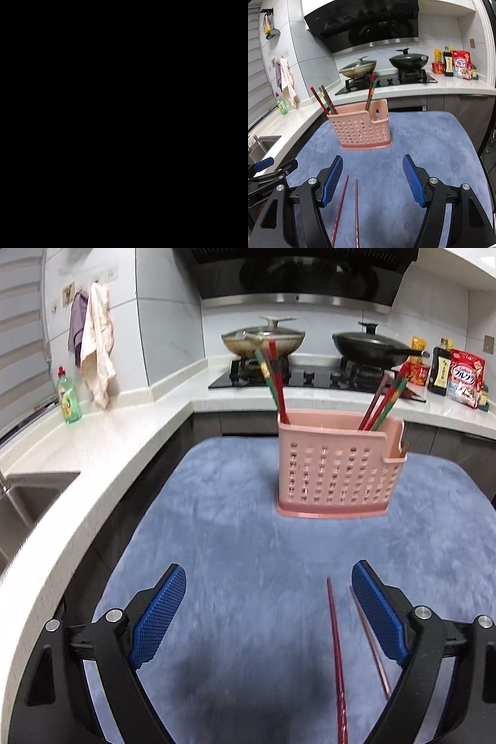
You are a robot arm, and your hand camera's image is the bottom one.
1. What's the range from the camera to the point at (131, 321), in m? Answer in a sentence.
The point at (131, 321) has a depth from the camera of 0.53m.
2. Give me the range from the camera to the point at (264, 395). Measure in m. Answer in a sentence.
From where the picture was taken, the point at (264, 395) is about 0.66m away.
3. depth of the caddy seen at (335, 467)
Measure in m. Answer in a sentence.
The caddy seen at (335, 467) appears at a camera distance of 0.30m.
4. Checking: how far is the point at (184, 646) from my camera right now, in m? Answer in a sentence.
Relative to the camera, the point at (184, 646) sits at a depth of 0.22m.
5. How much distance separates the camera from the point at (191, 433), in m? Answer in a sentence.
In camera coordinates, the point at (191, 433) has a depth of 0.73m.
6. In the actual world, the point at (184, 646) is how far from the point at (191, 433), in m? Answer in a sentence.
Going straight from the point at (184, 646) to the point at (191, 433) covers 0.63m.
